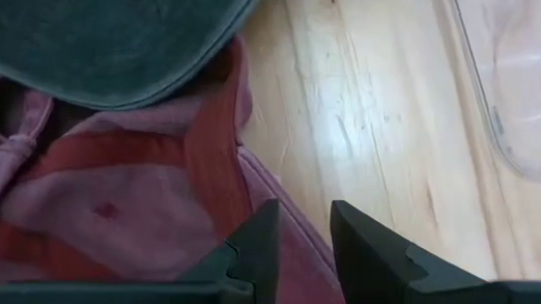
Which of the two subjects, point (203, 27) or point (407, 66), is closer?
point (203, 27)

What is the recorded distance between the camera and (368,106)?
0.563ft

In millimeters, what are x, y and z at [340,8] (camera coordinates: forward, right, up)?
(178, 37, 76)

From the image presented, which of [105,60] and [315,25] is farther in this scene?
[315,25]

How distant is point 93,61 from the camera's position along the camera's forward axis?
15.3 cm

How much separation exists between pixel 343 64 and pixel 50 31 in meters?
0.137

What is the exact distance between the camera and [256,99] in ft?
0.565

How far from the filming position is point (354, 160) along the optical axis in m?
0.169

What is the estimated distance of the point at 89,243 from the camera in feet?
0.516

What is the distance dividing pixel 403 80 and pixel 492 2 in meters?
0.066

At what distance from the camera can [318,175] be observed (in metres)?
0.168

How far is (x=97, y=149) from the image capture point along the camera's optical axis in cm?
15.8

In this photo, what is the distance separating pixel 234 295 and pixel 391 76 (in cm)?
16.0

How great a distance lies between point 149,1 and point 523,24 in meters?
0.189

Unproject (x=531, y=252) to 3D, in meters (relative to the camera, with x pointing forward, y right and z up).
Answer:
(0.163, 0.129, -0.050)

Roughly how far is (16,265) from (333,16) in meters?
0.196

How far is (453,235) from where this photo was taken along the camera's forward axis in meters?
0.164

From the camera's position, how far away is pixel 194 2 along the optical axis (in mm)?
147

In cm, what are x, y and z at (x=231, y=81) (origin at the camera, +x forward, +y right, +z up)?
(16.0, -1.8, 3.3)

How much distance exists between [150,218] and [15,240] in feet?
0.203

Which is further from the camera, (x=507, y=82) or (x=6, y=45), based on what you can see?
(x=507, y=82)
